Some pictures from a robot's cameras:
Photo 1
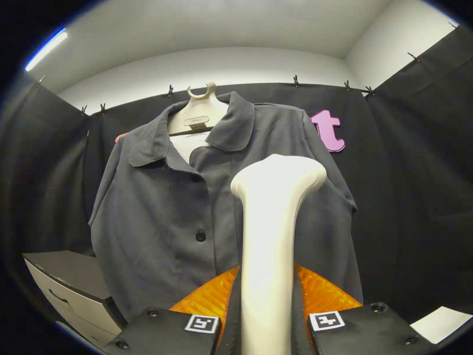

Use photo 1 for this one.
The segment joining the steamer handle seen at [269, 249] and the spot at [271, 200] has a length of forty-four millimetres.
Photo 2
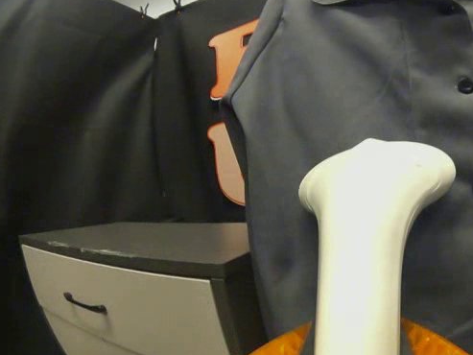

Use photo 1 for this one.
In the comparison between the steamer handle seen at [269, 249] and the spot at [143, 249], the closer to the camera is the steamer handle seen at [269, 249].
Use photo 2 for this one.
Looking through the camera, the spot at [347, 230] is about one hundred thirty-two millimetres away.
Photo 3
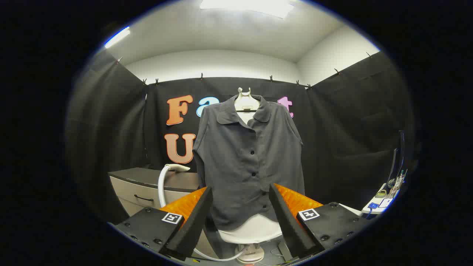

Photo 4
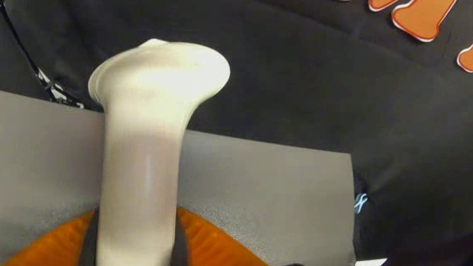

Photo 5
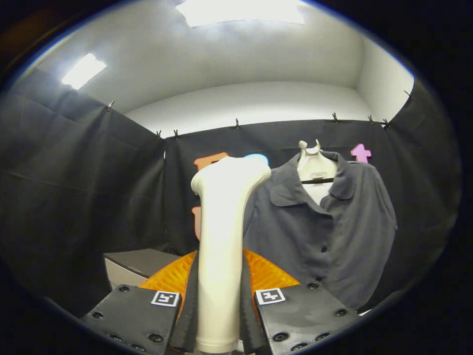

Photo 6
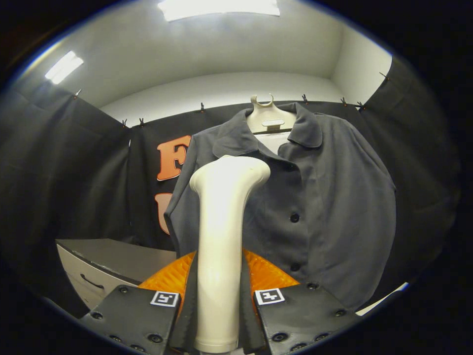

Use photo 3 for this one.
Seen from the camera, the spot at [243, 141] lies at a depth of four hundred seventy-three millimetres.
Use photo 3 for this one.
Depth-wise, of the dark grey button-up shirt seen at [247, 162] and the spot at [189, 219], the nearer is the spot at [189, 219].
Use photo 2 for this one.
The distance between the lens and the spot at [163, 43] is one thousand two hundred fifty-five millimetres.
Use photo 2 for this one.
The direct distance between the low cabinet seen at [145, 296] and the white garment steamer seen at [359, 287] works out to three hundred three millimetres.
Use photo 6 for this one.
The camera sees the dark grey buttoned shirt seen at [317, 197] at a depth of two hundred fifty-one millimetres.
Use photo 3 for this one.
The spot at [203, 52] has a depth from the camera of one thousand seven hundred sixty millimetres.
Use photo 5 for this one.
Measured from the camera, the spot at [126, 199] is eight hundred fifty-four millimetres away.
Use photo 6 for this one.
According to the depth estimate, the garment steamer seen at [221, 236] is one hundred fourteen millimetres from the camera.
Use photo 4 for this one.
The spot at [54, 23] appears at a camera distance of five hundred twenty-six millimetres.
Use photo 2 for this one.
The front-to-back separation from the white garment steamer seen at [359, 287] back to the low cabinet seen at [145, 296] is two hundred thirty-two millimetres.
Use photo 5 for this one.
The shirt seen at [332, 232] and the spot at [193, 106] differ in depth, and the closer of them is the shirt seen at [332, 232].
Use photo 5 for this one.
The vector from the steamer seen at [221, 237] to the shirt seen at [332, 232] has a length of three hundred twenty-three millimetres.
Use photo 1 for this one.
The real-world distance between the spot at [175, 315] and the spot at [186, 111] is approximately three hundred ninety-two millimetres.
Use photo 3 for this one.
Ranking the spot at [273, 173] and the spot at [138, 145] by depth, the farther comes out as the spot at [138, 145].
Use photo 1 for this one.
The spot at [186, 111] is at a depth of three hundred seventy-two millimetres.
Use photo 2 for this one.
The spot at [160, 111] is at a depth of one thousand two hundred fifteen millimetres.
